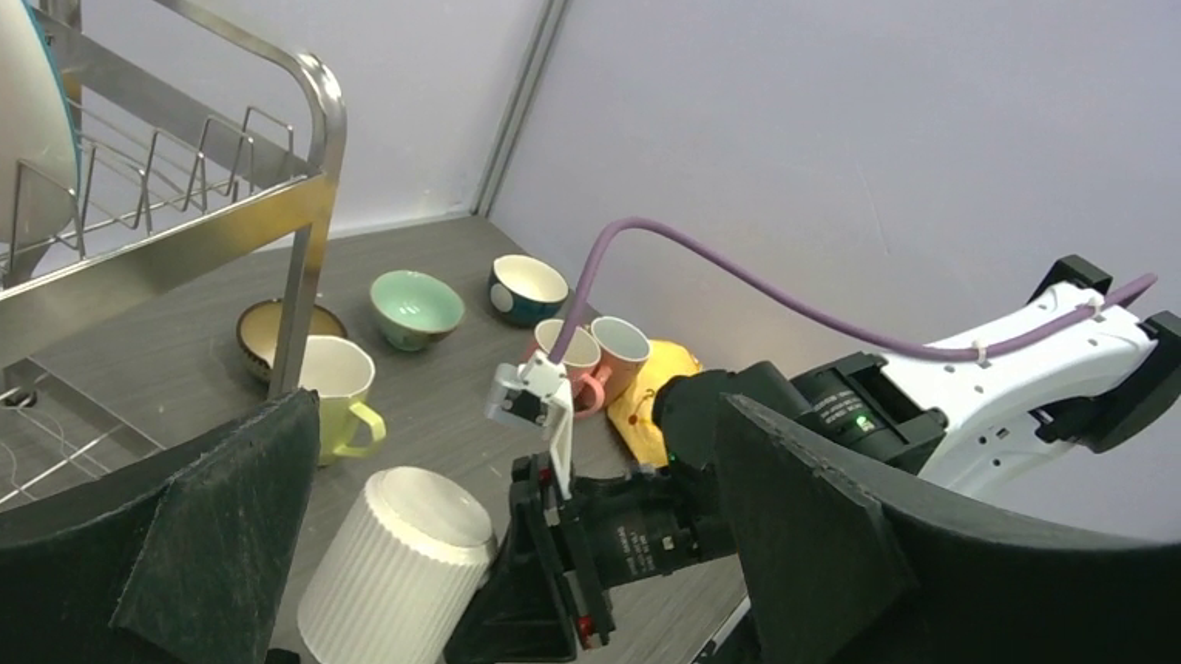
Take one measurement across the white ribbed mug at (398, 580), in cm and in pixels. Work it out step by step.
Actual size ~ 8.1 cm
Edge pixels: (331, 544), (460, 614)
Size in pixels = sqrt((460 - 331)**2 + (614 - 544)**2) = 147 px
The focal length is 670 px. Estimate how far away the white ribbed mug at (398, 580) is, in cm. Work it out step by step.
Distance = focal length * actual size / size in pixels = 670 * 8.1 / 147 = 36.9 cm
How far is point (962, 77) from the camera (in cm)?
71.0
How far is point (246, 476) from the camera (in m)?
0.110
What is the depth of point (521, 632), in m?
0.376
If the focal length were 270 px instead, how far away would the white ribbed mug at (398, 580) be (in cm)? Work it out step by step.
Distance = focal length * actual size / size in pixels = 270 * 8.1 / 147 = 14.9 cm
